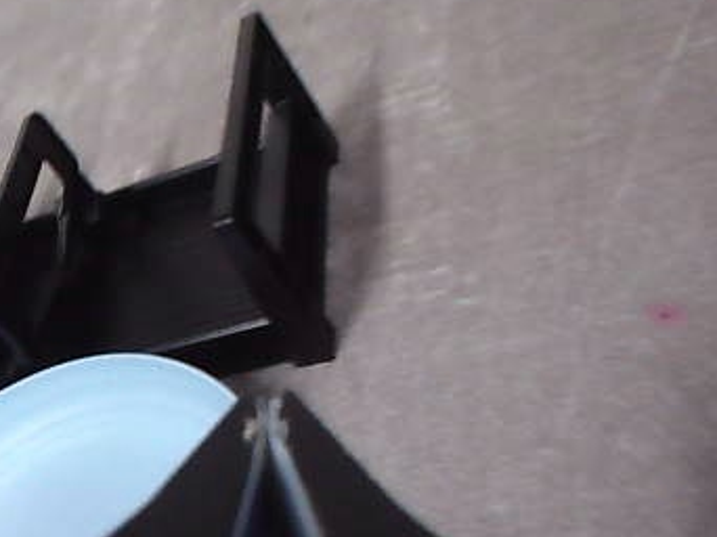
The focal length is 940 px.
[request] How far do I need to slide sideways to line up with the blue plate @ [45, 468]? In cm, please.
[reply] Just about 8.8 centimetres to the left.
[request] Need the vertical delta between the gripper's pointing axis and the blue plate @ [45, 468] in gripper coordinates. In cm, please.
[reply] Target offset 14.9 centimetres down.
[request] The blue plate @ [45, 468] — how far ahead of the fingertips along the approach axis? In cm, please.
[reply] Roughly 21.1 centimetres ahead of the tips.
